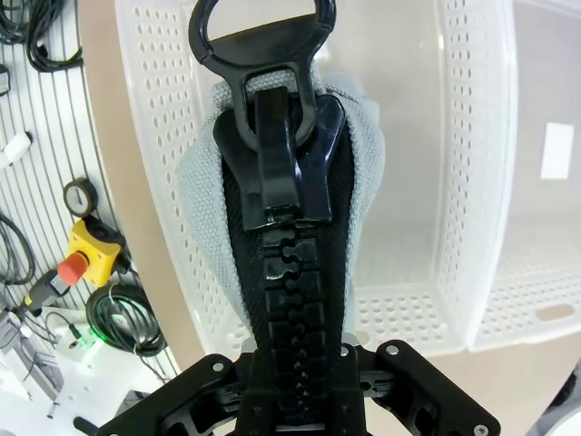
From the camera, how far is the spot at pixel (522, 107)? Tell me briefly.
Somewhere near 0.209 m.
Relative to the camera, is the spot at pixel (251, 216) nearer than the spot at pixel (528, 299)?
yes
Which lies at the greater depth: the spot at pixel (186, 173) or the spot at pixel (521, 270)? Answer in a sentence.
The spot at pixel (521, 270) is the farther one.
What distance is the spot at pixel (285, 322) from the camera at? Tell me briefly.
0.076 m from the camera.
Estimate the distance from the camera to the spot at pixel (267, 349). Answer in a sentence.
I'd estimate 0.082 m.
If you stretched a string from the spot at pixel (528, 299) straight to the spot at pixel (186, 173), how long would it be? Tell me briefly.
Straight line: 0.316 m.
